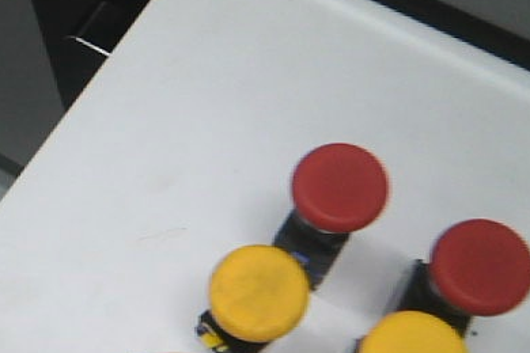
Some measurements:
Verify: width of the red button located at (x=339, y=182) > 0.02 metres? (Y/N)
Y.
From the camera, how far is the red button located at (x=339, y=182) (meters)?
Looks like 0.259 metres.
